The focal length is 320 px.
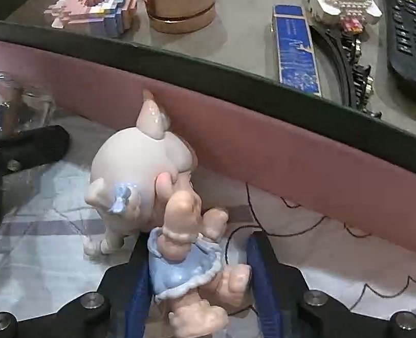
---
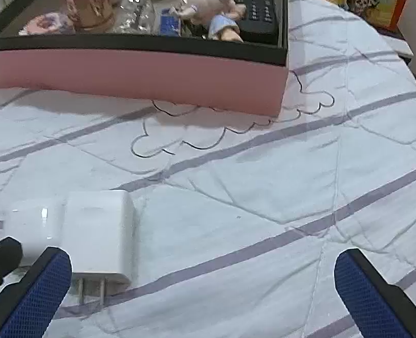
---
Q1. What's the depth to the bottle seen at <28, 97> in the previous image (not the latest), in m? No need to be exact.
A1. 0.15 metres.

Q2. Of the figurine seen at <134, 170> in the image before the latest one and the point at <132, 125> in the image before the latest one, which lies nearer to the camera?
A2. The figurine seen at <134, 170> in the image before the latest one.

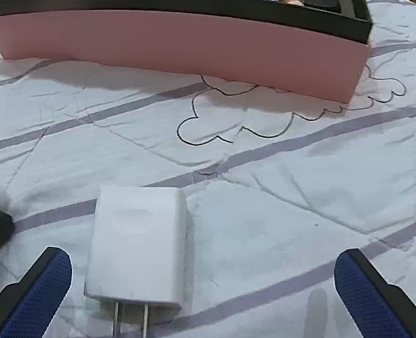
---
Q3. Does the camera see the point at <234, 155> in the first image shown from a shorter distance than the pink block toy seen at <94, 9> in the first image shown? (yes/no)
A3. Yes.

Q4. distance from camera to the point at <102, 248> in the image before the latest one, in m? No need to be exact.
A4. 0.16 metres.

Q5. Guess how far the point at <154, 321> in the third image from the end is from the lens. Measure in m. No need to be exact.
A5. 0.11 metres.

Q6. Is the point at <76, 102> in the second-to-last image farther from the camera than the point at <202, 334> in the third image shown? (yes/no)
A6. Yes.

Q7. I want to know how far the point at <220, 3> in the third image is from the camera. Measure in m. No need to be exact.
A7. 0.15 metres.

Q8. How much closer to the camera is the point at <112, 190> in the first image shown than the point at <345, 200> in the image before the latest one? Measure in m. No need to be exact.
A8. 0.09 metres.

